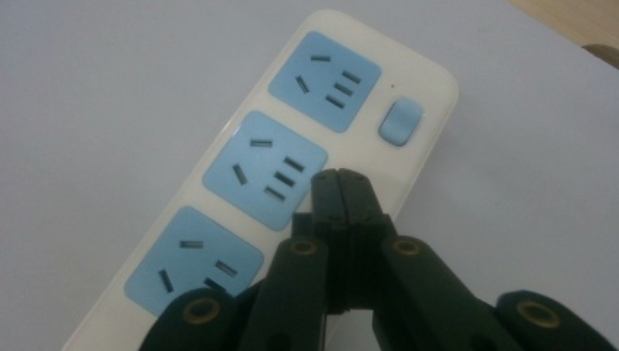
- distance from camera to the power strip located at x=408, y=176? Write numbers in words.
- one hundred eighteen millimetres
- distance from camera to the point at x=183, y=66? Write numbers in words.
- one hundred fifty-eight millimetres
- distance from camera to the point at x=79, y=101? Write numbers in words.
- one hundred fifty-one millimetres
